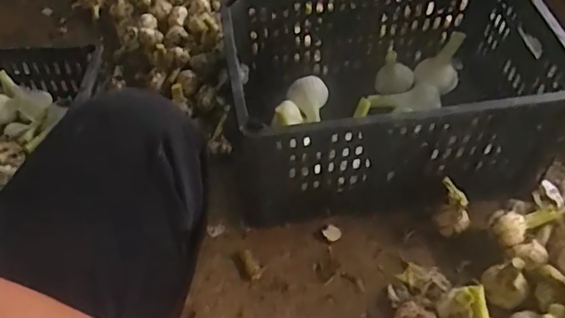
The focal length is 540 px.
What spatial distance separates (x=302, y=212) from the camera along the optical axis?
886 millimetres

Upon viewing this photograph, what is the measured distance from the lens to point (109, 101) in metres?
0.44

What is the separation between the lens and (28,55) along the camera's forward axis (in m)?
0.83

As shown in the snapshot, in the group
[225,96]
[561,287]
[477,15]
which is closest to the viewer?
[561,287]

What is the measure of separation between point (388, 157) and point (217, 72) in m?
0.44

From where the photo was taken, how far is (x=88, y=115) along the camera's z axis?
430mm

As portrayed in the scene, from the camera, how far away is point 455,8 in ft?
3.21

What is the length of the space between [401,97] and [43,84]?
1.960 ft

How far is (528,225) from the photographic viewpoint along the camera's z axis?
824 mm

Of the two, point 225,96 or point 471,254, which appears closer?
point 471,254

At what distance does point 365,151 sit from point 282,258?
0.21m

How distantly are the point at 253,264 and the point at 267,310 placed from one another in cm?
7.0

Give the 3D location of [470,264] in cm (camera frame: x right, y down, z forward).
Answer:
(26.3, 15.0, 82.4)

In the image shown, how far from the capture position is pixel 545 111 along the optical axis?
753 millimetres

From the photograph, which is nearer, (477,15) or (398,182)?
(398,182)

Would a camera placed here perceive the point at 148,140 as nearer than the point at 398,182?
Yes

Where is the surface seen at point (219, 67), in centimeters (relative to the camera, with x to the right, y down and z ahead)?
(-12.9, -18.6, 108.7)

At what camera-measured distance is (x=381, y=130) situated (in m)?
0.74

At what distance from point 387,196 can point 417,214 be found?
0.176 feet

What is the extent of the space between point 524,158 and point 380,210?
219mm

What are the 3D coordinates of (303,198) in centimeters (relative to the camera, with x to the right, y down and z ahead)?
(2.9, 6.1, 85.7)

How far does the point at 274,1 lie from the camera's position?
914mm

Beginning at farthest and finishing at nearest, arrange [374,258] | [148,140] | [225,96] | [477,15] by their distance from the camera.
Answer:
[225,96], [477,15], [374,258], [148,140]
